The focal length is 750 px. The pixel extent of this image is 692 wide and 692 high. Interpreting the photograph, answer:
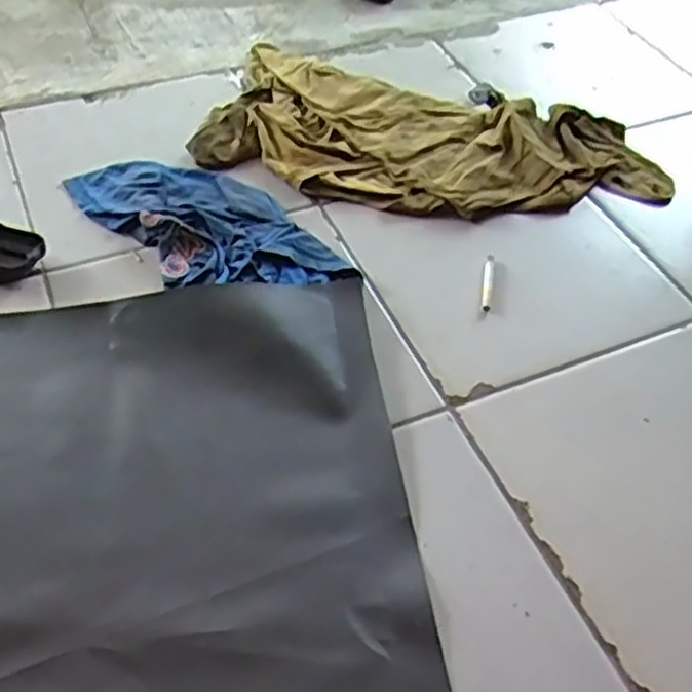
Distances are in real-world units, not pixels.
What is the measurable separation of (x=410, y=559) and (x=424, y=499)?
2.12 inches

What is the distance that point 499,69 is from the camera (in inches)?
41.34

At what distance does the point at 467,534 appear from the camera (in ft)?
1.93

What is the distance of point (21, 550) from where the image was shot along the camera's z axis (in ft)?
1.83

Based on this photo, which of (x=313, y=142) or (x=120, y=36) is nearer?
(x=313, y=142)

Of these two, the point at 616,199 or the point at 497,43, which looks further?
the point at 497,43

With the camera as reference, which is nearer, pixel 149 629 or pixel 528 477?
pixel 149 629

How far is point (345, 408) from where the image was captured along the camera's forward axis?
0.65 metres

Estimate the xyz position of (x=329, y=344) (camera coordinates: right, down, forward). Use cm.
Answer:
(-1.6, -0.1, 68.8)

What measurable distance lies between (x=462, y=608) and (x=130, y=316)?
388mm

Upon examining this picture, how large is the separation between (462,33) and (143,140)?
1.602 feet

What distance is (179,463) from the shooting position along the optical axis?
0.62 metres

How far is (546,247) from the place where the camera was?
0.79 metres

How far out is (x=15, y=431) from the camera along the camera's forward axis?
62.6cm

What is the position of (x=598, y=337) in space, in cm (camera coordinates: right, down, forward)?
(25.2, -0.9, 75.3)

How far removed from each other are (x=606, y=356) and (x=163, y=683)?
0.48 meters

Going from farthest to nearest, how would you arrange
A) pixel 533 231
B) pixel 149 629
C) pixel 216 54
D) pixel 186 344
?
pixel 216 54
pixel 533 231
pixel 186 344
pixel 149 629

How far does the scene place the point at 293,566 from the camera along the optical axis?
0.56 meters

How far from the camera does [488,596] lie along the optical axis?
0.56m

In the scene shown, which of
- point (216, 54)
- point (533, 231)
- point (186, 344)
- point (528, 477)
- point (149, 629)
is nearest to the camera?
point (149, 629)

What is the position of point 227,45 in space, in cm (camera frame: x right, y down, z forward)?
(-16.6, -41.9, 105.6)

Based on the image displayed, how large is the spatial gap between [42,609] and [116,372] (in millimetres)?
213

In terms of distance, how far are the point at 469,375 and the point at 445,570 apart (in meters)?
0.19
